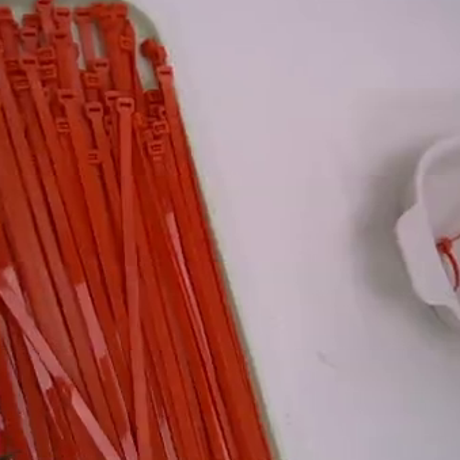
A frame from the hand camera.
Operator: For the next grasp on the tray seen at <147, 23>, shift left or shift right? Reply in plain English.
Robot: Hmm, left.
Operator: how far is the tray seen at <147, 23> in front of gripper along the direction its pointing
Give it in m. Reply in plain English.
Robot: It's 0.272 m.
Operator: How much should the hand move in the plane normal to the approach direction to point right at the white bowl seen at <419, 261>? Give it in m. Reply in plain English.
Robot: In the gripper frame, pointing the fingers straight at the white bowl seen at <419, 261> calls for a shift of 0.106 m right and 0.086 m down.
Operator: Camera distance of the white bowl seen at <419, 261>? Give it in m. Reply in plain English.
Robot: Roughly 0.315 m.
